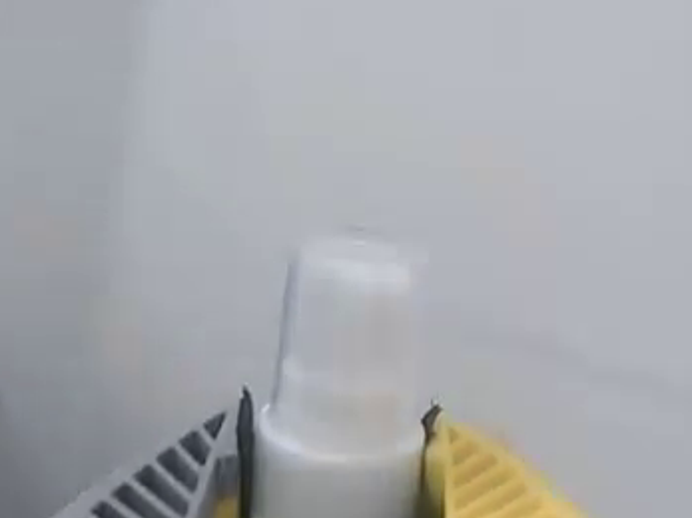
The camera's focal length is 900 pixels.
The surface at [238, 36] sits 1.336 m from the camera.
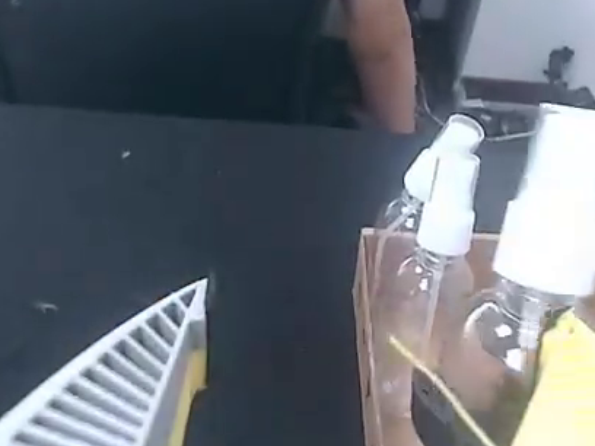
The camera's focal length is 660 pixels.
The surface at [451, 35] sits 1.820 m from the camera.
